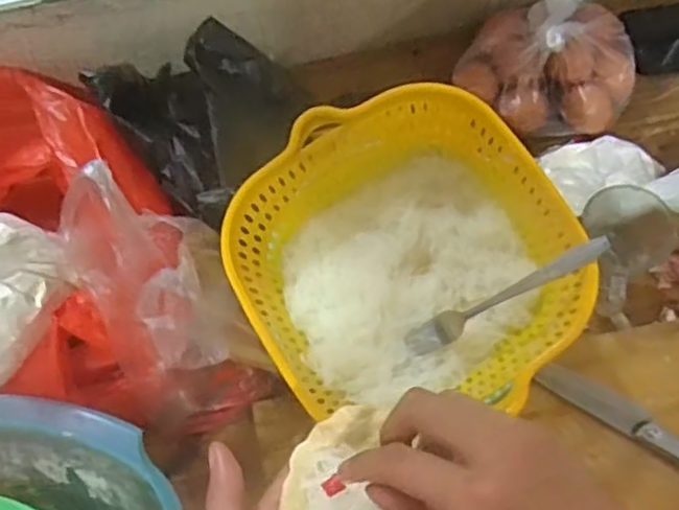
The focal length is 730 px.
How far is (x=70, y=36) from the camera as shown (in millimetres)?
634

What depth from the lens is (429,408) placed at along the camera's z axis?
0.314 meters

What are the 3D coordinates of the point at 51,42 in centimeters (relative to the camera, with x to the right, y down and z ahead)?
(-25.0, -18.5, 63.2)

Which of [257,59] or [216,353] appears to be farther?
[257,59]

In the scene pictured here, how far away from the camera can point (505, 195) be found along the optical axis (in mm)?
550

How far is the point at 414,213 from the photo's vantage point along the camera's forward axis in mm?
566

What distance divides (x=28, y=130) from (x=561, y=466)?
0.541 meters

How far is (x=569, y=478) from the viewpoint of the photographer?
301 mm

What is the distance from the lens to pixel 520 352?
0.519 meters

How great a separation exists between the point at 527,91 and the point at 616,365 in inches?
10.06

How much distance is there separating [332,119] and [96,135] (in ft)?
0.706

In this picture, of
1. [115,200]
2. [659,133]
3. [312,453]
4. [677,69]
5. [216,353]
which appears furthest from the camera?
[677,69]

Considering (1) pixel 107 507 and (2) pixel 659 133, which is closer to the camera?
(1) pixel 107 507

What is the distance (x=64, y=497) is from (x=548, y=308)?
40.1 centimetres

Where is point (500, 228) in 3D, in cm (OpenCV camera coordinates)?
(12.4, -2.1, 56.1)

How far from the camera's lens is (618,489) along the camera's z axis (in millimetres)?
537

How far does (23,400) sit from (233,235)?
18.4 centimetres

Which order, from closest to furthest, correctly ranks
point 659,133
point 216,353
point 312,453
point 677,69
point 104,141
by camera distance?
point 312,453
point 216,353
point 104,141
point 659,133
point 677,69

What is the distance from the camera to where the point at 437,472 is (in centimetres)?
30.0

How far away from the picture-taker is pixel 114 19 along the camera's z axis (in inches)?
24.60

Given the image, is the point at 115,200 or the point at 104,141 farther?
the point at 104,141

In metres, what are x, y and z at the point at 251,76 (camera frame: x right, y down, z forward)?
(-0.082, -0.165, 0.673)

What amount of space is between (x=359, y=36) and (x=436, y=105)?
0.726ft
